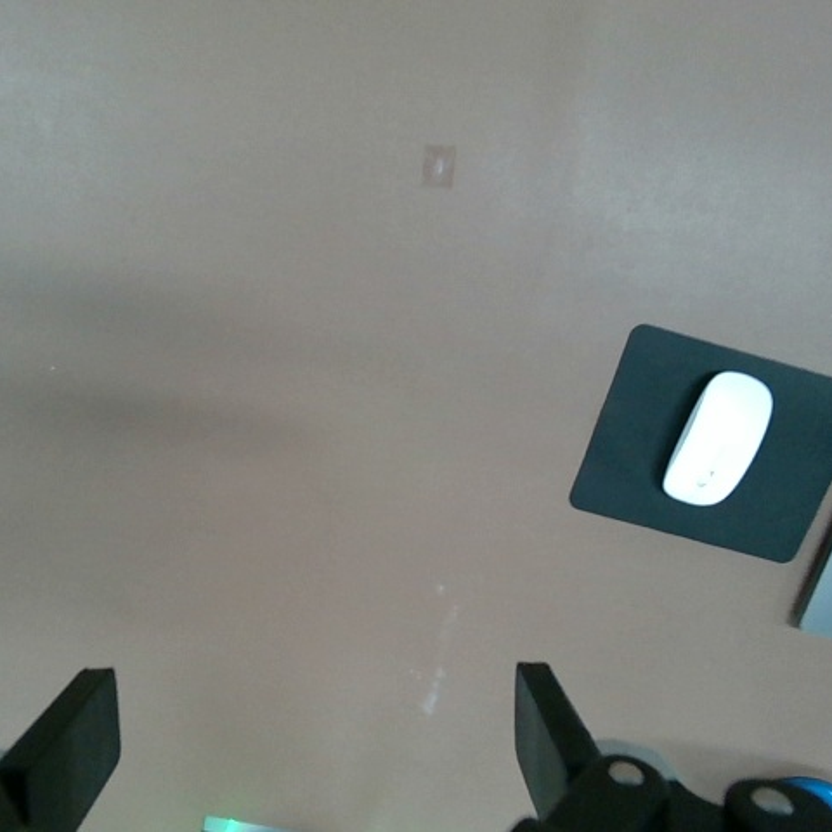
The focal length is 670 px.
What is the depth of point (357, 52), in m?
0.481
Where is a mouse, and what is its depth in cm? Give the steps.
Location: (728, 420)
Opposite edges: (688, 504), (752, 376)
Apparent size = sqrt((752 - 688)**2 + (504 - 376)**2) = 143 px
Physical size ~ 11.2 cm
Depth = focal length * physical size / apparent size = 670 * 11.2 / 143 = 52.5 cm
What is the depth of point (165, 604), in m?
0.602
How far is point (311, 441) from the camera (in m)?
0.558
